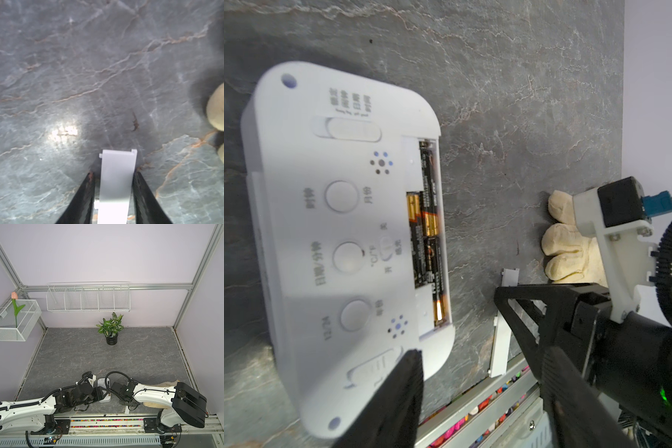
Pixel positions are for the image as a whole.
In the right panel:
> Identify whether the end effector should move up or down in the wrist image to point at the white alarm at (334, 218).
Up
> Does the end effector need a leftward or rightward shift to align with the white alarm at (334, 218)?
Left
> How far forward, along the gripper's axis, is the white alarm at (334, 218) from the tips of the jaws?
About 0.023 metres
